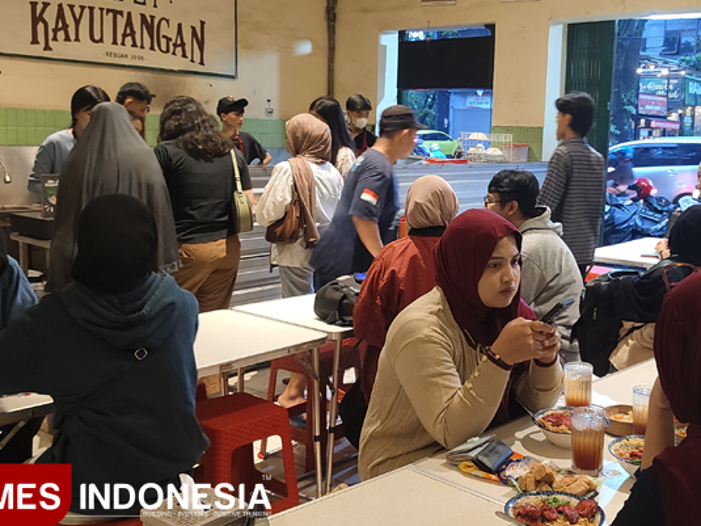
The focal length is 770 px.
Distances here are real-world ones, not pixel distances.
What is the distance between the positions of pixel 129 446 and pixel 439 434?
0.81 m

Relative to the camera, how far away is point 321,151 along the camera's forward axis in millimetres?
4187

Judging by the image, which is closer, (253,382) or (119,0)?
(253,382)

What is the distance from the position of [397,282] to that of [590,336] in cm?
77

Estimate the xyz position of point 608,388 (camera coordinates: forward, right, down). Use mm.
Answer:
(2412, 816, 398)

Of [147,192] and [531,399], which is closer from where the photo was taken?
[531,399]

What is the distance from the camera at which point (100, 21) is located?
6470 mm

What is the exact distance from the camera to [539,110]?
270 inches

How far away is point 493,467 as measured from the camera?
1.78 m

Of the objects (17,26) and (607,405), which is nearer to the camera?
(607,405)

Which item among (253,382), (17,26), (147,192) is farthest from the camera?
(17,26)

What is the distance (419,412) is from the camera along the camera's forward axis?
2.00 meters

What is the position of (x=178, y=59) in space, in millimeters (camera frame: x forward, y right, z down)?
(7038, -1561, -1851)

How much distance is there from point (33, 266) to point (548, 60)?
4539mm

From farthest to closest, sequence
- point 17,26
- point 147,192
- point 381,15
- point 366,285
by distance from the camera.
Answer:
1. point 381,15
2. point 17,26
3. point 147,192
4. point 366,285

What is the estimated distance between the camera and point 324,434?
139 inches

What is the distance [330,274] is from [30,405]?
6.28ft

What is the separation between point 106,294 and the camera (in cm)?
199

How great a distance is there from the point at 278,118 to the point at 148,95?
3.10 m

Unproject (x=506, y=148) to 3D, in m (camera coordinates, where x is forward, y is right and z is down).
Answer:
(6.90, 1.42, -1.03)

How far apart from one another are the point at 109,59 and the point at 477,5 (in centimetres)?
337

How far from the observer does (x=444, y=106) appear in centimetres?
834

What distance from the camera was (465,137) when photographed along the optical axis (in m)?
7.26
